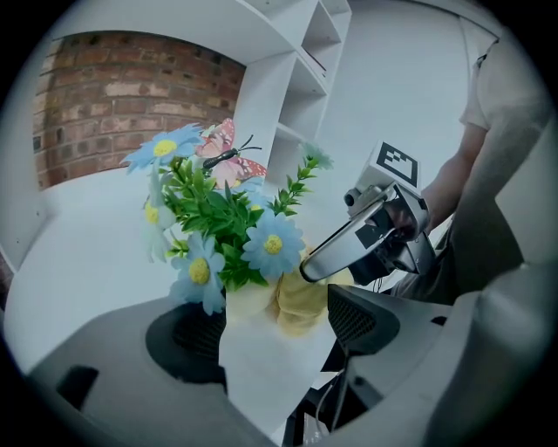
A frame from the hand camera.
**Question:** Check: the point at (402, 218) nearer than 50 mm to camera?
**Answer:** no

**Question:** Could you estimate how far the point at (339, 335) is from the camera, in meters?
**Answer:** Somewhere near 0.065 m.

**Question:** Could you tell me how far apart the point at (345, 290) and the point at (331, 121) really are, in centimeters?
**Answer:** 68.0 cm or so.

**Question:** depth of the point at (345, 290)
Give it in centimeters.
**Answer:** The depth is 7.1 cm.

